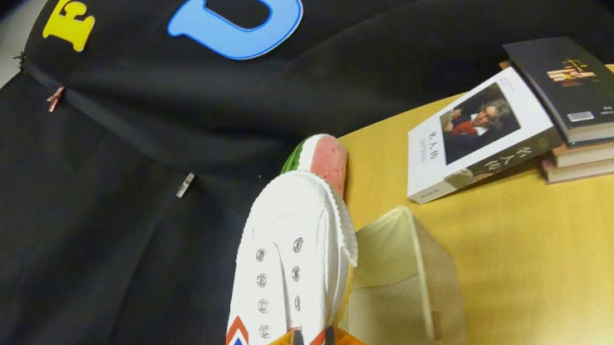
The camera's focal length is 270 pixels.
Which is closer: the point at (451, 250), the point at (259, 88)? point at (451, 250)
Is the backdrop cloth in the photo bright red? No, it's black.
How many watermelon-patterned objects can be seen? There is one watermelon-patterned object.
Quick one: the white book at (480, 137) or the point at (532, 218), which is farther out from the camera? white book at (480, 137)
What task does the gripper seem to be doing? Moving a white shoe
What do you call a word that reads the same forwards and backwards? A palindrome
